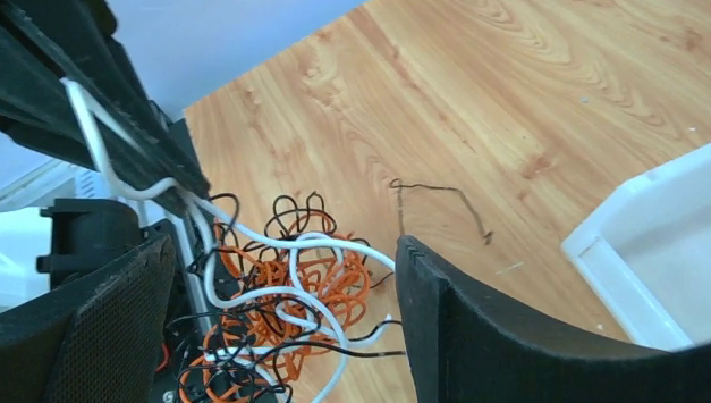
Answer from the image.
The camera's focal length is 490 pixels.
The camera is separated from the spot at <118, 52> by 14.7 centimeters.
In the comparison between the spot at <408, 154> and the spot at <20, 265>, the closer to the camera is the spot at <20, 265>.
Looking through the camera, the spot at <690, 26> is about 46.5 centimeters away.
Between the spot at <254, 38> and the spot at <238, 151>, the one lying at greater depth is the spot at <254, 38>.
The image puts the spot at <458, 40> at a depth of 53.7 centimeters.
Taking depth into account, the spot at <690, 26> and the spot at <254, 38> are 47.0 centimeters apart.
